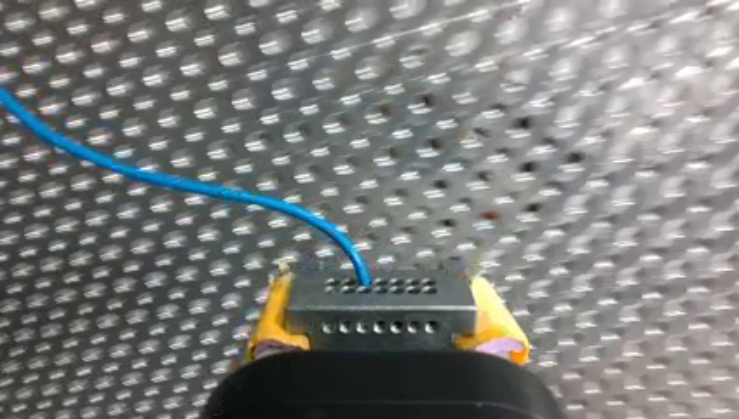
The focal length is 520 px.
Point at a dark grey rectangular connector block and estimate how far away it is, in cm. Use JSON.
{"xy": [406, 313], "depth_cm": 10.9}
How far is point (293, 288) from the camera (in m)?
0.116
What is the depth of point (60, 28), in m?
0.248
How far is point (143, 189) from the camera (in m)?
0.272
